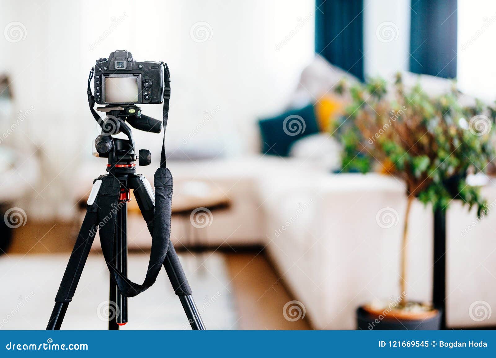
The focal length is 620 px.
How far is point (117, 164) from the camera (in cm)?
133.2
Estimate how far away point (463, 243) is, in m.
1.836
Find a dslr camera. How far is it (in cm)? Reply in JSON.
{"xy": [128, 80], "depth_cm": 132.0}
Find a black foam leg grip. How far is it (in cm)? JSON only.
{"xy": [78, 259], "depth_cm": 131.5}
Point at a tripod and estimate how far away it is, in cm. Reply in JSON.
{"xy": [116, 222], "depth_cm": 134.8}
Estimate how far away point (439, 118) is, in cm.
170.9
